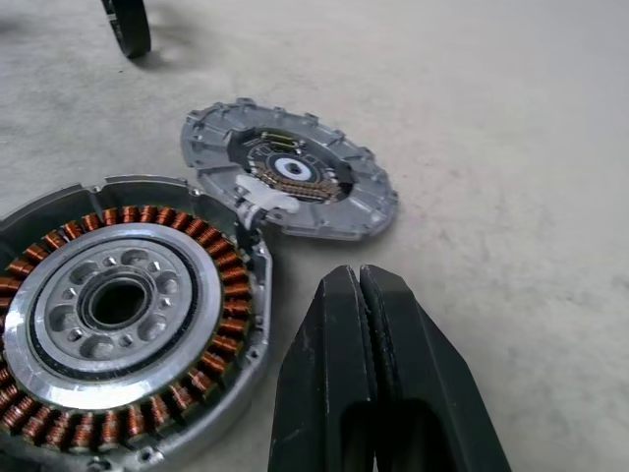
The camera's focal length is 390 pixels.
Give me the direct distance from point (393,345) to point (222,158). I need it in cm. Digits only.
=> 10
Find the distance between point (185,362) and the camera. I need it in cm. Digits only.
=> 10
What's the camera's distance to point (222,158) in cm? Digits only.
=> 14
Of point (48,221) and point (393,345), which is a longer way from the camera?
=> point (48,221)
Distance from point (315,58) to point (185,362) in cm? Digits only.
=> 20
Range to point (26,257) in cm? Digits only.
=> 12
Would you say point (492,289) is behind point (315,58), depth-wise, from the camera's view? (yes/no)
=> no
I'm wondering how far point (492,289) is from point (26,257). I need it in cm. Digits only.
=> 16
